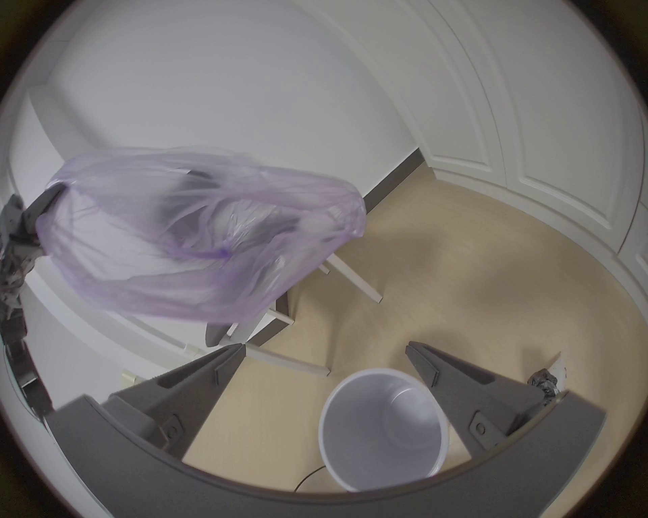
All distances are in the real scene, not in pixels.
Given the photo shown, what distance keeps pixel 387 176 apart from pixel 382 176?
31 millimetres

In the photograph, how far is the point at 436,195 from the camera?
67.9 cm

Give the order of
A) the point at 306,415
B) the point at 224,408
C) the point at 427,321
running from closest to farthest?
the point at 427,321 → the point at 306,415 → the point at 224,408

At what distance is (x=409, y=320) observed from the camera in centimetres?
49.6

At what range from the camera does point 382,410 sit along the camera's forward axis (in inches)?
14.43

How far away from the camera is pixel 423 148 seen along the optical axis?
2.001ft

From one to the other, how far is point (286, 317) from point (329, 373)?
0.380 meters

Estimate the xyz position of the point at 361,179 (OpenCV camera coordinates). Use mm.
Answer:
(201, -425, 865)

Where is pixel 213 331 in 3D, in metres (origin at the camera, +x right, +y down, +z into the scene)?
(-0.263, 0.171, 0.353)

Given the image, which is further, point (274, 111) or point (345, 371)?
point (274, 111)

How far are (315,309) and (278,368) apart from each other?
34.9cm

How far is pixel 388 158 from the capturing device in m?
0.828

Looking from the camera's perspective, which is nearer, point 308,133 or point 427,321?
point 427,321

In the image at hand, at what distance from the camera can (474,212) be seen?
507 mm

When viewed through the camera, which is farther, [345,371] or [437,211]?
[437,211]

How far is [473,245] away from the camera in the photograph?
46.1cm

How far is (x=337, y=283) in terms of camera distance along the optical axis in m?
0.829

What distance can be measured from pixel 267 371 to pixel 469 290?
3.148 ft

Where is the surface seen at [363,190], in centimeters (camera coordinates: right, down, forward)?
(21.3, -37.4, 89.6)

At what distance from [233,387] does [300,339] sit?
26.86 inches

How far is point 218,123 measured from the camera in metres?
0.578

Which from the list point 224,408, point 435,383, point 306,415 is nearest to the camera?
point 435,383

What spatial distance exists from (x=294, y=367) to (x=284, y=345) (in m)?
0.372
